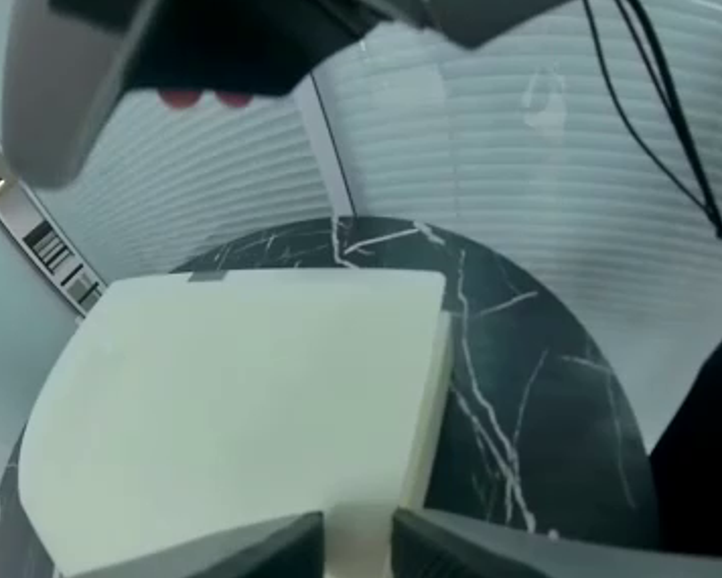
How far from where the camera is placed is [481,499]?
0.498ft

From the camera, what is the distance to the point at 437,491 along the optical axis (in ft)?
0.535

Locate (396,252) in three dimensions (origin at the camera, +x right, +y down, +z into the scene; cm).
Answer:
(4.2, -4.4, 37.5)

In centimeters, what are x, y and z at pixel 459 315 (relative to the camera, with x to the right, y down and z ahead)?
(9.0, 2.2, 27.5)

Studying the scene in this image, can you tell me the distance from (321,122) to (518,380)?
40.9cm

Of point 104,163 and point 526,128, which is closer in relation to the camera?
point 526,128

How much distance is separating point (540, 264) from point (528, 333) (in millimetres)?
298

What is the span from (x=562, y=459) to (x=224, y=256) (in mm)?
520

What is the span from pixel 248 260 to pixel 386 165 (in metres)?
0.250

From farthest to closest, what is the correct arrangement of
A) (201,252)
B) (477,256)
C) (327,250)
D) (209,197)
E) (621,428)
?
(201,252) > (209,197) > (327,250) > (477,256) > (621,428)

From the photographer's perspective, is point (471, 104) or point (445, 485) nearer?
point (445, 485)

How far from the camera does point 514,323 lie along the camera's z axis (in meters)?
0.252

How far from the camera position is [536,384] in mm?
203

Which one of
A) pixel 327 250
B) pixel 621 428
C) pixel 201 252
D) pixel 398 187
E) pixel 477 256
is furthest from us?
pixel 201 252

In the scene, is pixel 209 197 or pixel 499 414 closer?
pixel 499 414

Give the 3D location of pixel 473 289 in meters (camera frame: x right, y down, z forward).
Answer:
(0.110, -0.002, 0.297)

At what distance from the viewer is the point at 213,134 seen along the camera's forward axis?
1.616 feet

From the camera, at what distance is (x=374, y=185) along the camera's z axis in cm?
48.5

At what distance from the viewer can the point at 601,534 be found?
11.6 centimetres

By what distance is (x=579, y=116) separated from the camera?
33.4 centimetres

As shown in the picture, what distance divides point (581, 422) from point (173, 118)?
70.1 cm

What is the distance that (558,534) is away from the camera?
0.124 metres

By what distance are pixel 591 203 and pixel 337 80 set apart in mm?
384
